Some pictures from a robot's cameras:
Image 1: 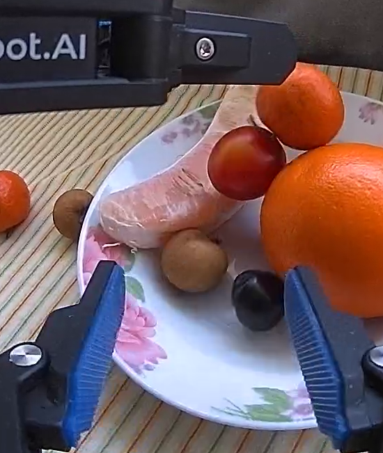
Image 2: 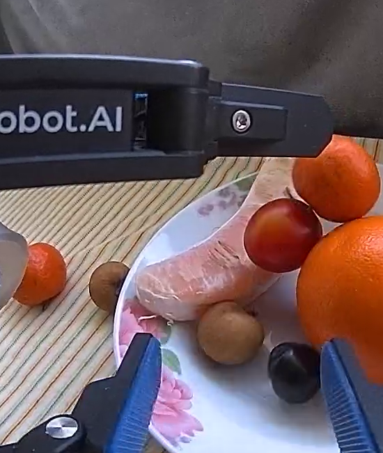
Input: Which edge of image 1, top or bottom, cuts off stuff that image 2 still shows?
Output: top
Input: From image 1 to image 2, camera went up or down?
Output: up
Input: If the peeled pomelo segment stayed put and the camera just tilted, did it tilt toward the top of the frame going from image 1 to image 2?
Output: yes
